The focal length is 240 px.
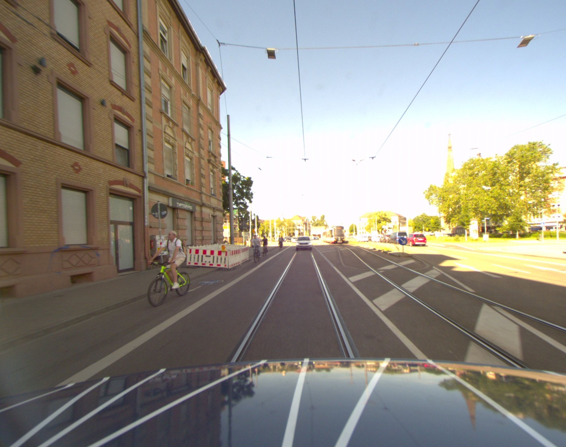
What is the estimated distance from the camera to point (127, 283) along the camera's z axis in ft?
31.1

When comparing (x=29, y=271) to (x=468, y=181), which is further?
(x=468, y=181)

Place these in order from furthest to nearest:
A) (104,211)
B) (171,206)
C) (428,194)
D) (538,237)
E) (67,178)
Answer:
(428,194), (538,237), (171,206), (104,211), (67,178)

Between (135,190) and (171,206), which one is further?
(171,206)

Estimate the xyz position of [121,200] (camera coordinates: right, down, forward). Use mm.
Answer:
(-6834, -937, 11182)

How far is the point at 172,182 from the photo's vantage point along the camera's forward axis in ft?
48.0

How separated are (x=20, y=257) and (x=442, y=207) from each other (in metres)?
70.6

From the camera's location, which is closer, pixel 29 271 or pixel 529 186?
pixel 29 271

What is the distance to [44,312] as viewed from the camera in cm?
605

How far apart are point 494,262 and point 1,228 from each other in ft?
64.8

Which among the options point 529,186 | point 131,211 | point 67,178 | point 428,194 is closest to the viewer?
point 67,178

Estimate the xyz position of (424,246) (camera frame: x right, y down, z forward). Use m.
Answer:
(18.08, 2.91, 28.49)

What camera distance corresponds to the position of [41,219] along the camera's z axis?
25.6 feet

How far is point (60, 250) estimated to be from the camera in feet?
26.8

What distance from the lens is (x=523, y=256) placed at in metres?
14.5

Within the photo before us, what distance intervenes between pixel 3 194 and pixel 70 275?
111 inches

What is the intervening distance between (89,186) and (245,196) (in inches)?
897

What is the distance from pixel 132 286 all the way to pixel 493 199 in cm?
5699

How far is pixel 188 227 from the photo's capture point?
1696 cm

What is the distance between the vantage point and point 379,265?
1189 centimetres

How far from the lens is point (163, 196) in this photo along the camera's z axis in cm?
1367

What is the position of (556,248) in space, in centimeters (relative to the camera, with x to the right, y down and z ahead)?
(2408, 220, 1843)

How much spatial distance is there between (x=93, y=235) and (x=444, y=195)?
6974 centimetres
